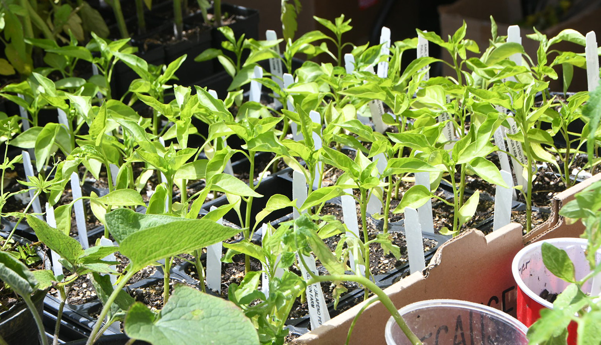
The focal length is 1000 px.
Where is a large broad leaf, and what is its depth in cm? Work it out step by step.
Pixel: (166, 237)
Edge pixels: (117, 240), (239, 230)
Apparent size = sqrt((239 - 117)^2 + (240 - 230)^2) = 122 px
Physical size: about 9.4 cm
Distance from the camera = focal length * physical size / apparent size = 1000 * 9.4 / 122 = 77.0 cm
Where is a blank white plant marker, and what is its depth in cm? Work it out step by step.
Pixel: (214, 263)
Edge pixels: (213, 290), (216, 207)
Apparent size = sqrt((216 - 213)^2 + (290 - 207)^2) = 83 px
Physical size: about 9.0 cm
Distance from the camera = focal length * physical size / apparent size = 1000 * 9.0 / 83 = 108.4 cm
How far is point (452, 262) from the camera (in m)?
0.97
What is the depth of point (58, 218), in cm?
109.9
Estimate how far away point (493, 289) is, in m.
1.01
